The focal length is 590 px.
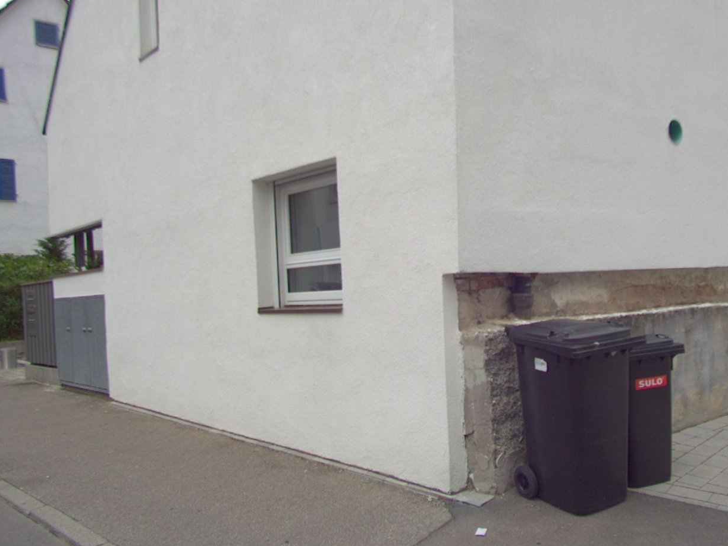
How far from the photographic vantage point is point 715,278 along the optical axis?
5.15 m

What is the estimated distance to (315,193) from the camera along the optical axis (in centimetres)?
589

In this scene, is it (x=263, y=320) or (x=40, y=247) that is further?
(x=40, y=247)

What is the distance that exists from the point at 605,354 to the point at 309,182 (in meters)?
2.95

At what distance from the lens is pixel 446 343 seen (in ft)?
12.2

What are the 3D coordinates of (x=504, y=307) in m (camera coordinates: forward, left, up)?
(4.00, -0.97, -0.23)

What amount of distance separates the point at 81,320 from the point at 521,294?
6605 mm

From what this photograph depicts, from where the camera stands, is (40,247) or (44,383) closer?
(44,383)

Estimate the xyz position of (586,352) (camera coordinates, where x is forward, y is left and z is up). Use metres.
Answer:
(3.03, -1.18, -0.41)

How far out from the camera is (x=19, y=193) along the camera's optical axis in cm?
2022

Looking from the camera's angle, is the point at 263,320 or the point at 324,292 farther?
the point at 324,292

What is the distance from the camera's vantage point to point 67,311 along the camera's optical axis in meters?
8.87

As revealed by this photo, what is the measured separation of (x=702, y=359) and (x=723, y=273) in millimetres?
882

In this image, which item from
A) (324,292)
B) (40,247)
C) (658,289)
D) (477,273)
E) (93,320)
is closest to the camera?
(477,273)

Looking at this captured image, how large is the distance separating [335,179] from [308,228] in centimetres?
91

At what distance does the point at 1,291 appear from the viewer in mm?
14897

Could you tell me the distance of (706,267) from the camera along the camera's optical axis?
200 inches

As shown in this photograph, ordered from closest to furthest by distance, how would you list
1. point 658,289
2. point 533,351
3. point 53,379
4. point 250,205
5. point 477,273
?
point 533,351 → point 477,273 → point 658,289 → point 250,205 → point 53,379

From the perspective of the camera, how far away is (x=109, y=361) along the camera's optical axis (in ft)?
25.2

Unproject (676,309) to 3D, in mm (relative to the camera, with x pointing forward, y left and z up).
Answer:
(4501, -2488, -281)

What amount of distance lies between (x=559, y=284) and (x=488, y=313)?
688 millimetres

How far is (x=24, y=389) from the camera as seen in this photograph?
9.44m

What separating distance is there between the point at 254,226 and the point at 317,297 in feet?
2.86
